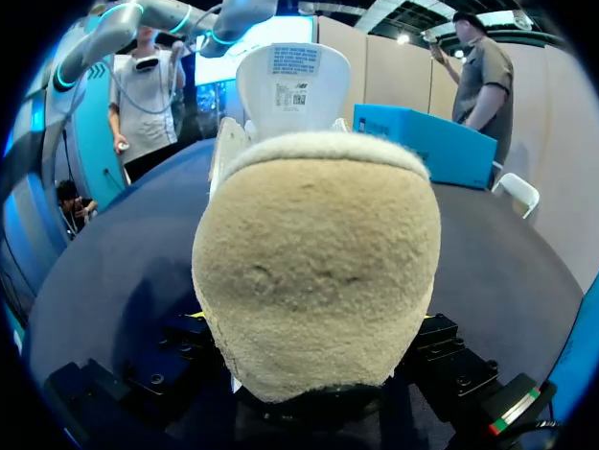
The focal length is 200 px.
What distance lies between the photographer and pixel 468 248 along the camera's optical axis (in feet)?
0.585

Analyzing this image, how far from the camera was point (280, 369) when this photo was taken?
0.157 feet

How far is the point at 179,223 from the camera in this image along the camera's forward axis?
0.231 meters

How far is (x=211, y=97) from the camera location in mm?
1639

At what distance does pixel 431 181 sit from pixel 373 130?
200 mm

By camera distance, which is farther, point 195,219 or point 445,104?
point 445,104

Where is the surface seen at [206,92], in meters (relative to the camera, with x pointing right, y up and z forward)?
(-0.974, 1.366, 1.594)

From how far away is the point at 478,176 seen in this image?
0.343 meters

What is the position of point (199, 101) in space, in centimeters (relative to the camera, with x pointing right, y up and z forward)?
(-105.4, 129.3, 163.3)

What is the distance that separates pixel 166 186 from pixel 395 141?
0.479 metres

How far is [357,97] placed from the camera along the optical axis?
1769 mm

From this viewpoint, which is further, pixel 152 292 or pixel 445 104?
pixel 445 104

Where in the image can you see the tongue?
[292, 77]

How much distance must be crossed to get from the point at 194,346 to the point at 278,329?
4.1 cm

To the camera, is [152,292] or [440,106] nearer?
[152,292]

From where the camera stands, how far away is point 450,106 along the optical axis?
1567 millimetres

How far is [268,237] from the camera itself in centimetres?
4.5

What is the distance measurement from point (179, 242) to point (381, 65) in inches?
95.89
